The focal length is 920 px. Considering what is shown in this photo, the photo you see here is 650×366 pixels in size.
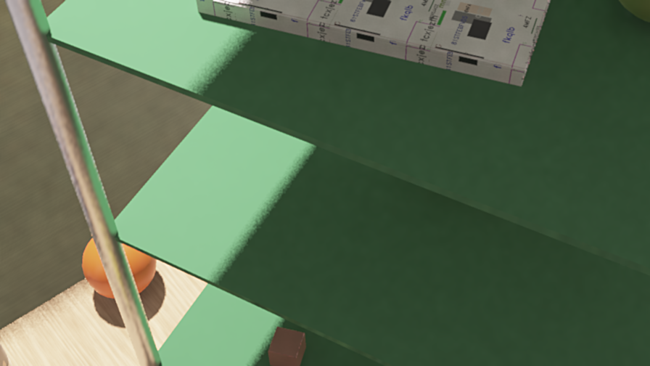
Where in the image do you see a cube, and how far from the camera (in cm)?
(286, 348), 87.5 cm

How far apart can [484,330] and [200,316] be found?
35.7 centimetres

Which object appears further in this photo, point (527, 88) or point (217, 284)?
point (217, 284)

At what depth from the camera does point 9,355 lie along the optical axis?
91.7cm

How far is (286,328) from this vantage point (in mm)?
889

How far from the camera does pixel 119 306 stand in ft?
2.66

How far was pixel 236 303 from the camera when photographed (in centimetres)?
94.2

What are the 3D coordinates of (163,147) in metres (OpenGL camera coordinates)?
(-0.230, 0.051, -1.313)

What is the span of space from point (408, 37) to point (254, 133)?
286 millimetres

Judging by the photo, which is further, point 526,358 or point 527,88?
point 526,358

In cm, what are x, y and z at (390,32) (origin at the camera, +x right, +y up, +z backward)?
(3.9, 8.9, -54.7)

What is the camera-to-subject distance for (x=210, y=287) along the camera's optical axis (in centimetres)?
95.5

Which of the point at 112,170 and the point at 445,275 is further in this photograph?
the point at 112,170

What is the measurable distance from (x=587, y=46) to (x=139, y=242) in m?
0.38

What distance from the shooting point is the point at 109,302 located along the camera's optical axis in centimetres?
95.3

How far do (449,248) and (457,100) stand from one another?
8.54 inches

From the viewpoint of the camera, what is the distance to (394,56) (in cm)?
55.2

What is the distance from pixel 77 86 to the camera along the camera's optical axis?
1.14m
